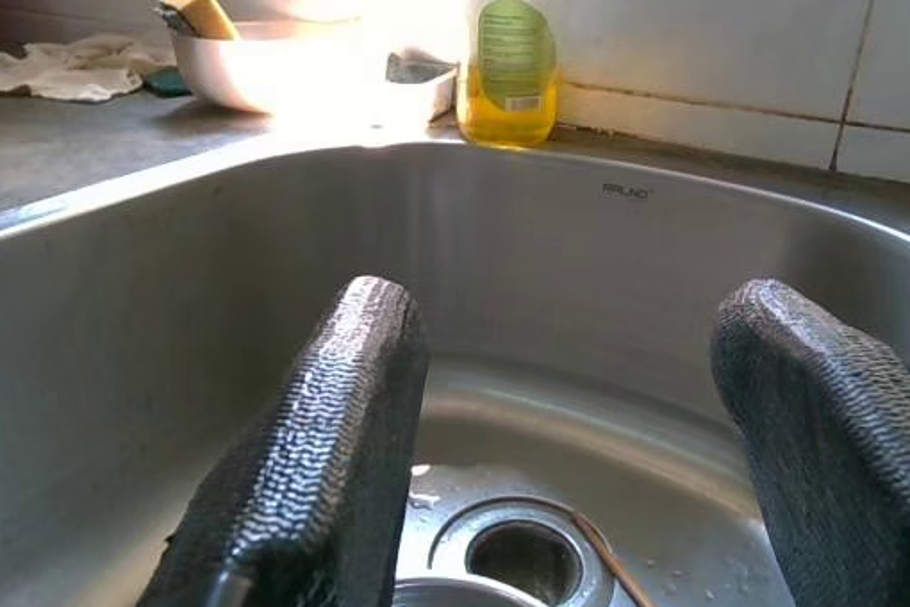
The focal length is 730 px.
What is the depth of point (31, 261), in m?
0.328
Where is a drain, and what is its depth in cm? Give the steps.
Location: (518, 541)
Endpoints: (451, 519), (613, 586)
Span in pixels = sqrt((613 - 451)^2 + (586 - 519)^2) = 175 px
True span ≈ 10.4 cm
Distance = focal length * true span / span in pixels = 730 * 10.4 / 175 = 43.4 cm
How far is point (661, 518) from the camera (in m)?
0.446
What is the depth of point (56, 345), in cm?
34.2
